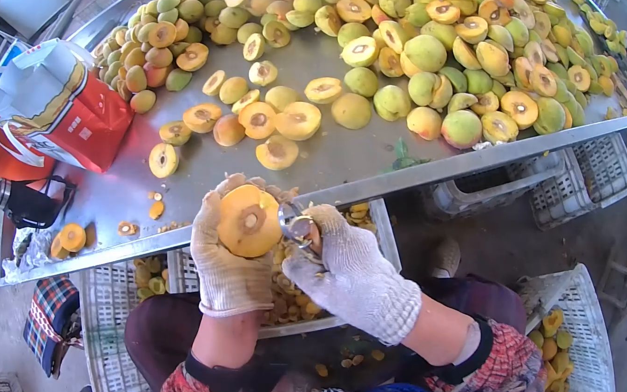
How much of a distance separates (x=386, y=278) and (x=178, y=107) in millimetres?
514

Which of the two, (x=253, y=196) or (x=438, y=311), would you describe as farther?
(x=253, y=196)

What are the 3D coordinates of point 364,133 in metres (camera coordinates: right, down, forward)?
(0.082, -0.099, 0.442)

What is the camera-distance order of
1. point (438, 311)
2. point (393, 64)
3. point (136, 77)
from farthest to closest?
1. point (136, 77)
2. point (393, 64)
3. point (438, 311)

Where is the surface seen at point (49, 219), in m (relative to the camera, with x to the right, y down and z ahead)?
(-0.634, 0.047, 0.467)

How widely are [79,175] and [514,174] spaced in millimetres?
1206

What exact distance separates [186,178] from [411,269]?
0.56 metres

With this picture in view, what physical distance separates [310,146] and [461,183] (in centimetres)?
57.3

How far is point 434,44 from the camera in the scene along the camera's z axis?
37.5cm

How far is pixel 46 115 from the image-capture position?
31.6 cm

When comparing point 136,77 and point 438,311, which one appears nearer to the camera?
point 438,311

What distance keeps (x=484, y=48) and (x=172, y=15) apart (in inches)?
24.81

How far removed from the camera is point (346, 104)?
425mm

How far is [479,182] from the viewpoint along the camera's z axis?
0.79 m

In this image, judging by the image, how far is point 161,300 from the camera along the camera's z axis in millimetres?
387

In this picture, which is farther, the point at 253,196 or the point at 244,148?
the point at 244,148

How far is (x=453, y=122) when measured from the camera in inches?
15.08

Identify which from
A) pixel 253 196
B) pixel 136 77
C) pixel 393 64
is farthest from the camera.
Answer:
pixel 136 77

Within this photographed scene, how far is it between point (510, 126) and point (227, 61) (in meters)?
0.55

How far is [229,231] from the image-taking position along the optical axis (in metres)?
0.26

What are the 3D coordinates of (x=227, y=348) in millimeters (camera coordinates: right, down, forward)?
(-81, 149, 241)

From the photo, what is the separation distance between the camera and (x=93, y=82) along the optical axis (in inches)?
15.25

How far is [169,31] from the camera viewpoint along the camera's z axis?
47.9cm
